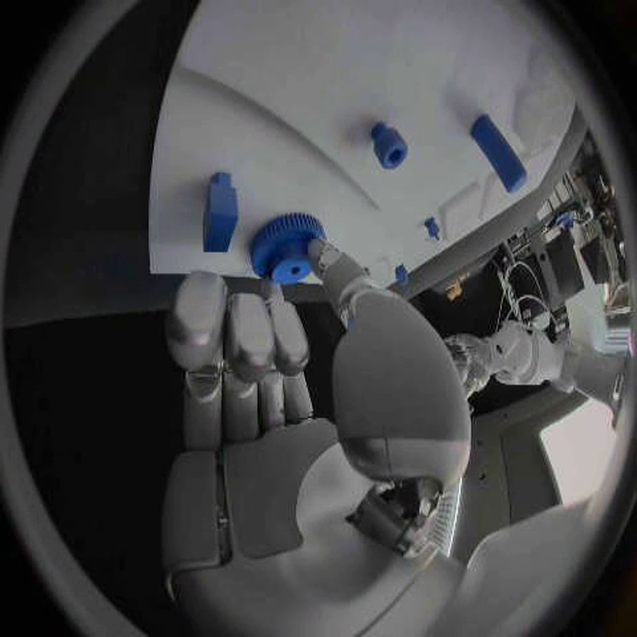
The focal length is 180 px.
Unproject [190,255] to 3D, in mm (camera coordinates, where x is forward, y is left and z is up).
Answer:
(108, 88, 36)

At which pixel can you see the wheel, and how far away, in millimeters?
[285,247], 125 millimeters

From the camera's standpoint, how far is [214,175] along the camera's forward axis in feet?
0.227

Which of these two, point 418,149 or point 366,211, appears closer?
point 418,149

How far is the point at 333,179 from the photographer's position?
0.097 meters

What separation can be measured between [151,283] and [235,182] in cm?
11.3

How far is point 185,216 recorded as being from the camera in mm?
80

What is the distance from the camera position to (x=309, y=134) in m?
0.056

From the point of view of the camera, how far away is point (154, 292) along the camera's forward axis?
0.129 metres

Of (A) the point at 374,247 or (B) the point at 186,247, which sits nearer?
(B) the point at 186,247

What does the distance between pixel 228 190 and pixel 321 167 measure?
2.04 inches

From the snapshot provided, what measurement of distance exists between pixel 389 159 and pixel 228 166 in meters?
0.074

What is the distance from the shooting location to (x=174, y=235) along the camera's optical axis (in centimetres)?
8.7

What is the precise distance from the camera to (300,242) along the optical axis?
0.127 metres

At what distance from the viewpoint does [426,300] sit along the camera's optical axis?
228.4cm

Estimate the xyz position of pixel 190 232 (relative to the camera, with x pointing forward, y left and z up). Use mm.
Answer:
(92, 76, 42)

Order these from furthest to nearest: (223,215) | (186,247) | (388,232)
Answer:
(388,232)
(186,247)
(223,215)

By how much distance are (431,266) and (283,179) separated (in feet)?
1.331
